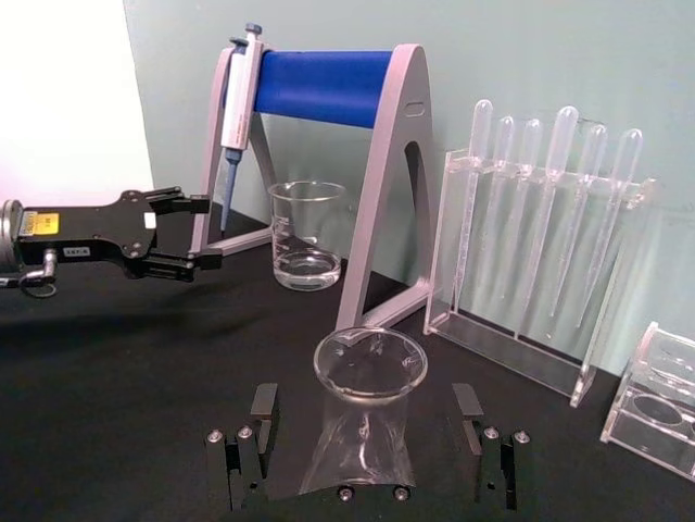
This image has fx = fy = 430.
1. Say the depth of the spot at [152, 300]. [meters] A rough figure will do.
The depth is 0.48 m.
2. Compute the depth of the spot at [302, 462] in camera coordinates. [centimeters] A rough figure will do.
About 29 cm.
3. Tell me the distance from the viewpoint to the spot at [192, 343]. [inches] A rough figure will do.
Looks like 16 in.
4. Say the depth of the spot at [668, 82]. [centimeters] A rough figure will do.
Around 31 cm.
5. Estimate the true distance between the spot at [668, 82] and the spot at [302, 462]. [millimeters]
380 mm or so.
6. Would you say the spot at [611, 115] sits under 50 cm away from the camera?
yes
